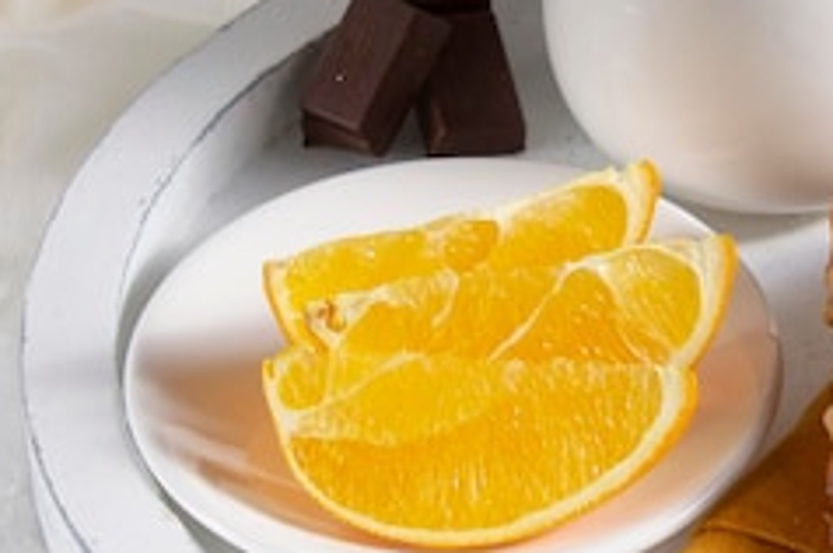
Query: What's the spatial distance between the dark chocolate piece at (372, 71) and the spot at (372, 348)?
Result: Around 10.5 centimeters.
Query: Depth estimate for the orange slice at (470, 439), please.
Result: Looks like 79.1 centimeters.
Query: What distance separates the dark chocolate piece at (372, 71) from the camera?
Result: 89.7 centimeters.
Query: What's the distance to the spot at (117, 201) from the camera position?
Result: I'd estimate 87.5 centimeters.
